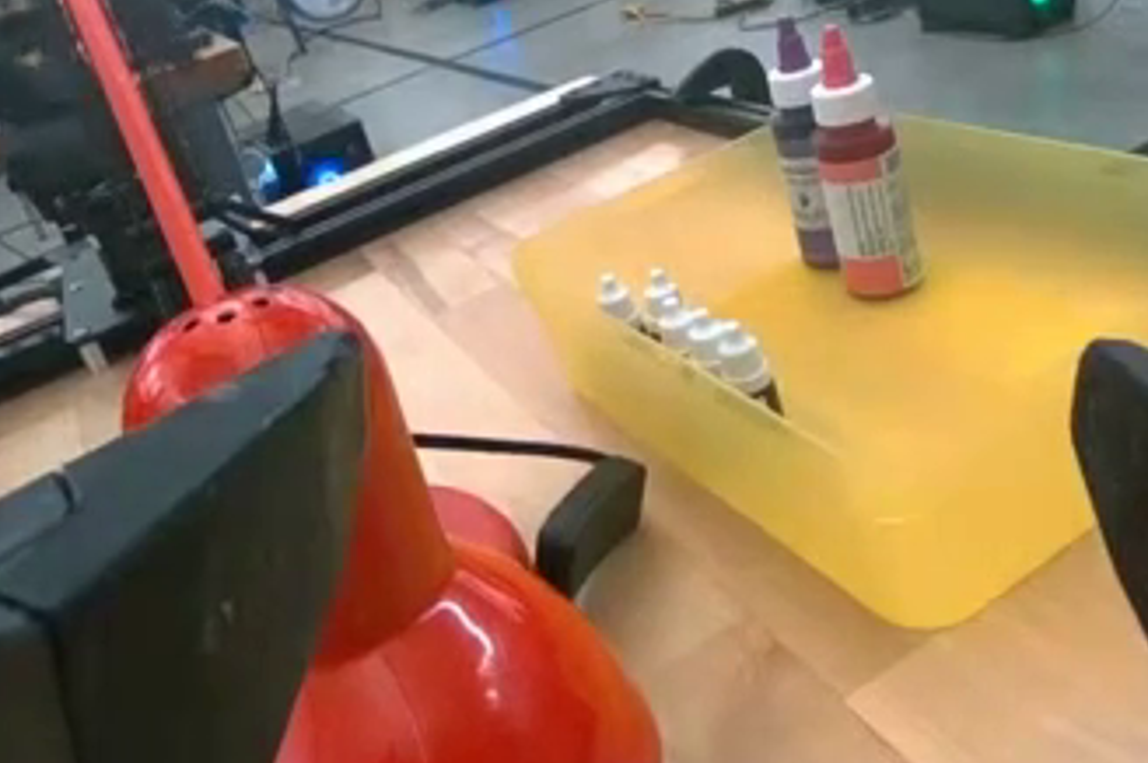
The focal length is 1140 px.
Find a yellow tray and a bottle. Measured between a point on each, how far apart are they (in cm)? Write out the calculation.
Yellow tray: pixel (908, 481), depth ~ 29.9 cm
Bottle: pixel (859, 162), depth ~ 48.2 cm
Offset across the image ~ 9.7 cm
Depth offset = 48.2 - 29.9 = 18.3 cm
Total distance = sqrt(offset across the image**2 + depth offset**2) = sqrt(9.7**2 + 18.3**2) = 20.7 cm
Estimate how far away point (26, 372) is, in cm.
70.0
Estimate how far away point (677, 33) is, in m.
3.768
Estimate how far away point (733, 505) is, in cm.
40.0
